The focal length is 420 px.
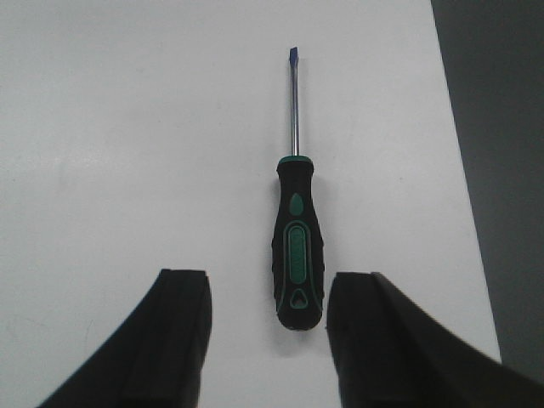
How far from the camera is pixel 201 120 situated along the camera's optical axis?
0.322 meters

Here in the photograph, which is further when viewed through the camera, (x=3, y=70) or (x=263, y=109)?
(x=3, y=70)

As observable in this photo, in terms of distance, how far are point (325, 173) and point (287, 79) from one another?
86 millimetres

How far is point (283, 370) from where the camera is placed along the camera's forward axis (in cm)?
24.7

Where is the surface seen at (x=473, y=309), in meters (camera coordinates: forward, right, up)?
(0.250, 0.118, -0.070)

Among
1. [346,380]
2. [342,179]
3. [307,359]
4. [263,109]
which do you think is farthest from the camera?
[263,109]

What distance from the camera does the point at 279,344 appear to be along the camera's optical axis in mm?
253

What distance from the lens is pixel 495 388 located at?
6.6 cm

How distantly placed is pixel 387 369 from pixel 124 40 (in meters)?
0.356

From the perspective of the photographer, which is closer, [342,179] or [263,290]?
[263,290]

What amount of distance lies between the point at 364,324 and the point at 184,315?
0.039 m

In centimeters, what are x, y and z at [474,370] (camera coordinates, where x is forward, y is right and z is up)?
(7.1, 3.4, -3.0)

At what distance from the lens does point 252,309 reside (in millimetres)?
263

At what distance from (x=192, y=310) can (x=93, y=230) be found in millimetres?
227

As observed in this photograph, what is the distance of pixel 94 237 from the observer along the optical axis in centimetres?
29.3

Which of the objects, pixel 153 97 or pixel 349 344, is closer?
pixel 349 344

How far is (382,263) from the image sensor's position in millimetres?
265

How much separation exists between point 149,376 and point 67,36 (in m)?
0.373

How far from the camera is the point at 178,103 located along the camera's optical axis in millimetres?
330

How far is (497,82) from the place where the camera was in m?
1.386

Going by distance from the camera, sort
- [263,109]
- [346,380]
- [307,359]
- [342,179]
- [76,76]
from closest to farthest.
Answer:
[346,380], [307,359], [342,179], [263,109], [76,76]

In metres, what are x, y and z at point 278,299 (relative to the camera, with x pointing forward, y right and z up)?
(0.240, 0.003, -0.062)

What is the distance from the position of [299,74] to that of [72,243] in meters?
0.207
